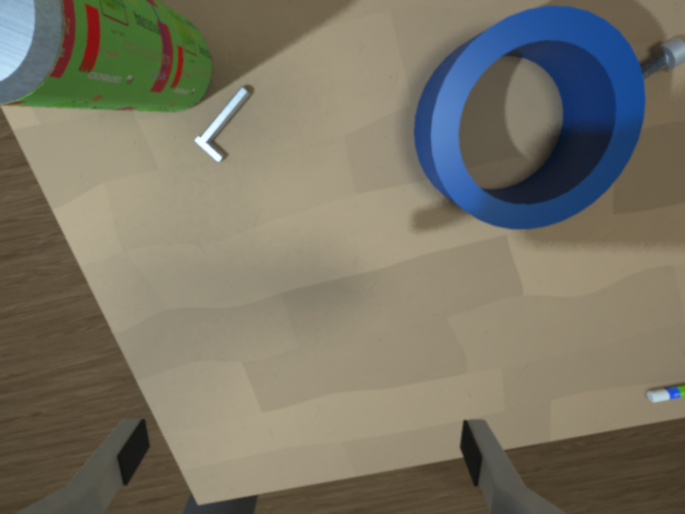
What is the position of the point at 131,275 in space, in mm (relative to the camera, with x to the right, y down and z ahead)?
(-145, 13, 267)

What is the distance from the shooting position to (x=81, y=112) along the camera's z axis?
0.23m

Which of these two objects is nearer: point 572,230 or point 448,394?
point 572,230

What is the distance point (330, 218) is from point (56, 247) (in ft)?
3.31

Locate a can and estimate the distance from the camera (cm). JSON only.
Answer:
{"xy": [101, 55], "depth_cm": 12.3}

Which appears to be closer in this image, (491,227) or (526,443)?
(491,227)

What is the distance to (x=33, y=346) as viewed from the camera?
42.15 inches

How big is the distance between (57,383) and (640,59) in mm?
1407

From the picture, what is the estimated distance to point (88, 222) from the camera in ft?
0.84

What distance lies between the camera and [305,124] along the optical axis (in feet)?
0.77

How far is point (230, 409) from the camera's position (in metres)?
0.30

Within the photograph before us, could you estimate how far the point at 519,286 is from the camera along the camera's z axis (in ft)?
0.89

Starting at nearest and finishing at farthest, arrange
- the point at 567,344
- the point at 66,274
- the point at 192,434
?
the point at 567,344 < the point at 192,434 < the point at 66,274

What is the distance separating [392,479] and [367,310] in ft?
3.86

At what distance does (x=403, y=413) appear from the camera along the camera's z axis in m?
0.31

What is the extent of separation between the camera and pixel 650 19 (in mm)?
217

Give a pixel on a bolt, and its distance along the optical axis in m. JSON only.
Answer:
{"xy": [665, 57], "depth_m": 0.213}

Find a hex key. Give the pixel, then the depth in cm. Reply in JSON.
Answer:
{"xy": [220, 123], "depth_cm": 22.9}

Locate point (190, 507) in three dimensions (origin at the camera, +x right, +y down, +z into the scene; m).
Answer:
(-0.190, 0.313, 0.486)

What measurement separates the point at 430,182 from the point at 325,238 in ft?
0.25
